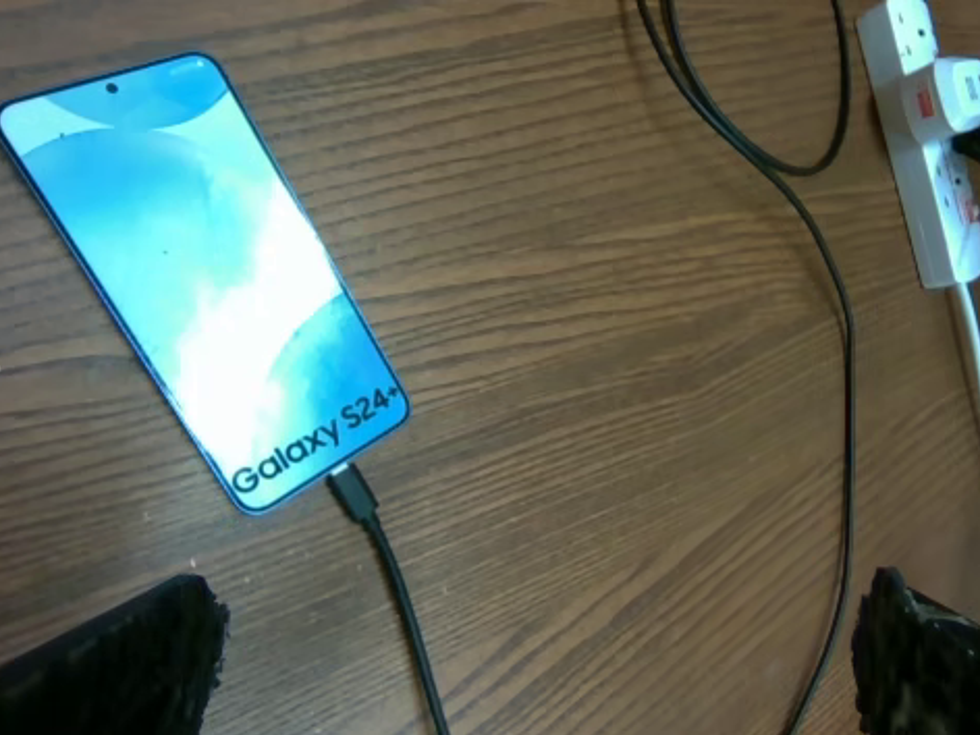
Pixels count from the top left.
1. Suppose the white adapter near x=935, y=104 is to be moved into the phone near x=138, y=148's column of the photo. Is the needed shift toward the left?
yes
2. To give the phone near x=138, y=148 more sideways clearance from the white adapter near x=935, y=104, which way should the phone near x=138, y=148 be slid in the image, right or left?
left
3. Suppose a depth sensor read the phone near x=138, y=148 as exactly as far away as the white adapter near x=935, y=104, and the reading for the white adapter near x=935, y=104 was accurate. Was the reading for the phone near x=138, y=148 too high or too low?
too high
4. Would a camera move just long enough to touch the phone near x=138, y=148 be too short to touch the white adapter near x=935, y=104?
yes
